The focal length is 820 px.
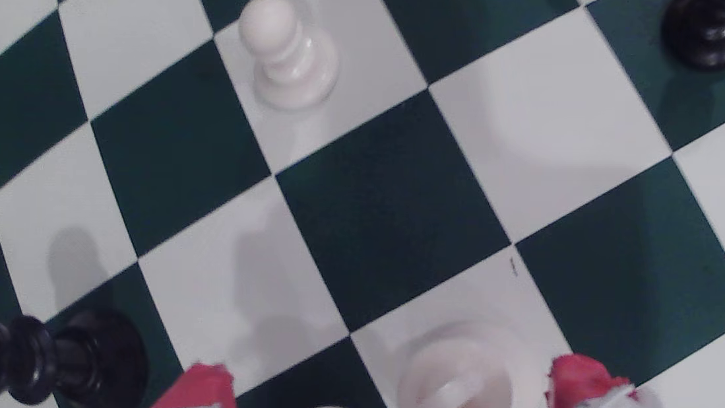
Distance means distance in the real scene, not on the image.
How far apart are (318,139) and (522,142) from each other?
1.65 inches

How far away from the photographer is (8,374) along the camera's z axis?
0.127 metres

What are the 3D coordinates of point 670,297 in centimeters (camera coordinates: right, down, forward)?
(5.9, 1.8, 14.9)

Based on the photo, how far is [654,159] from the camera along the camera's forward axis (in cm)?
15.5

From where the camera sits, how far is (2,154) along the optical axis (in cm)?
18.8

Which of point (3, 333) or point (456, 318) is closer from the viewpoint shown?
point (3, 333)

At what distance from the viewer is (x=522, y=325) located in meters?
0.154

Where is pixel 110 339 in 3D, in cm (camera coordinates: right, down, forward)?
(-5.5, 2.8, 16.4)

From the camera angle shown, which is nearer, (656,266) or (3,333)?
(3,333)

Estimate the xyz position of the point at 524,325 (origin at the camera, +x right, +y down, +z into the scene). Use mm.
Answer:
(31, 23, 154)

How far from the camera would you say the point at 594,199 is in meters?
0.156

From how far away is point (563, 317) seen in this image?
153mm

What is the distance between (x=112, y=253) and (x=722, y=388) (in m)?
0.133

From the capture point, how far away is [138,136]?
0.179 meters

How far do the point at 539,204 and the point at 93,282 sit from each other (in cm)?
10.1

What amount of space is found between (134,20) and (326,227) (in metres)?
0.073

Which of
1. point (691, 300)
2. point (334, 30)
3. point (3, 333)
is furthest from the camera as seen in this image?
point (334, 30)

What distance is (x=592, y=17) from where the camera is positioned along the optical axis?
0.162 metres

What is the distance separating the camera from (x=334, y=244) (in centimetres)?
16.5

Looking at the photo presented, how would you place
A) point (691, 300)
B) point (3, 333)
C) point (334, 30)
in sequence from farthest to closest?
point (334, 30), point (691, 300), point (3, 333)

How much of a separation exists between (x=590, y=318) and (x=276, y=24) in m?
0.082

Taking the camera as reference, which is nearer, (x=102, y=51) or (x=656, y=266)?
(x=656, y=266)
